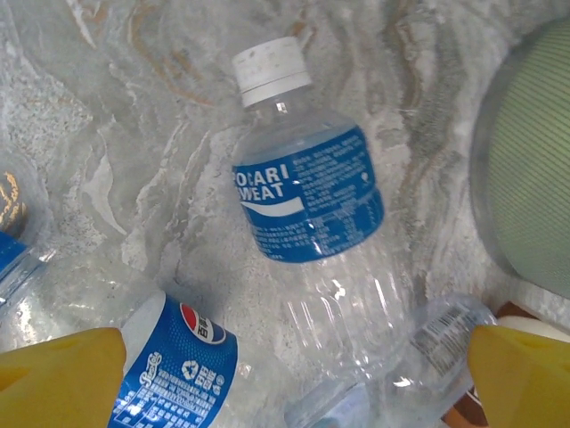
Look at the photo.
- In terms of width, is the blue label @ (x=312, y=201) smaller than 4.1 inches?
= Yes
- Toward the blue cap @ (x=11, y=249) in the image: is the blue-labelled bottle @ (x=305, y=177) moved up or down?
= down
- Quick one: in the image, is the blue cap @ (x=11, y=249) right of the blue-labelled bottle or left of it?
= left
- Is the blue-labelled bottle wider than 5 inches across?
= No
- If the robot picked up the blue cap @ (x=11, y=249), would it need to carry it left or right to reach the blue label?
= right
